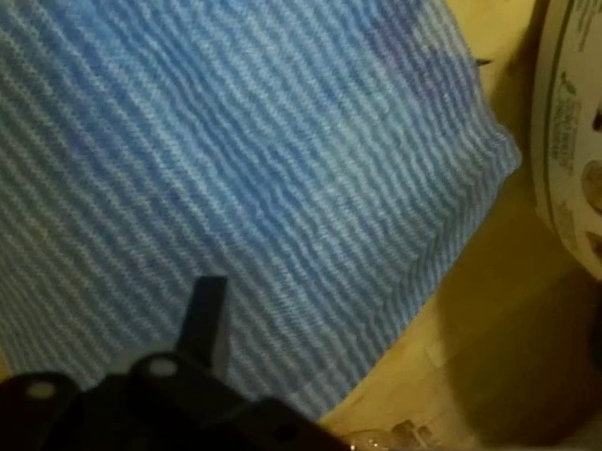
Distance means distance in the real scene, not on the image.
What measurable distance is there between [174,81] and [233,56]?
0.024 meters

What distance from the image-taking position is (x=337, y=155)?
10.09 inches

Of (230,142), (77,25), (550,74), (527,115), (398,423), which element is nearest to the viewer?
(77,25)

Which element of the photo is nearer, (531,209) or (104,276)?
(104,276)

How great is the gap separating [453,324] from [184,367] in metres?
0.348

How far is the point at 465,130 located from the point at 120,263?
155 mm

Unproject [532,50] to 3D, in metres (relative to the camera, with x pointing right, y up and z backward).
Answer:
(0.115, 0.088, -0.343)

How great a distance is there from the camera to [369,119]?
0.862 feet

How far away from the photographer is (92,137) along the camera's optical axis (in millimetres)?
207

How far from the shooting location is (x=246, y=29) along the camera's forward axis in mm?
231

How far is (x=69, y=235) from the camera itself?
0.217m

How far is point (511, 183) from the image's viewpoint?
0.393 metres

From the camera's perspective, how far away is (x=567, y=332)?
0.483 meters

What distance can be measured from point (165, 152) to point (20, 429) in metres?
0.131

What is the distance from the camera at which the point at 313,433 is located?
9.1cm

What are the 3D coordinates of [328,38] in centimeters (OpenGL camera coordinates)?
(1.0, 6.8, -24.7)

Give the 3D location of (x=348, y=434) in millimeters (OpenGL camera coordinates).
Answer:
(32, -142, -460)

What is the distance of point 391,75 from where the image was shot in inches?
10.47

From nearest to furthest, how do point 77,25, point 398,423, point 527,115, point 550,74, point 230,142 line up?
point 77,25
point 230,142
point 550,74
point 527,115
point 398,423

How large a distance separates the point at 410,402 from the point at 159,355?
0.377 meters

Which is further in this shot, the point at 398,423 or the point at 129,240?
the point at 398,423

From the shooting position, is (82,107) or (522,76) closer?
(82,107)

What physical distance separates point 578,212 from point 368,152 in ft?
0.451
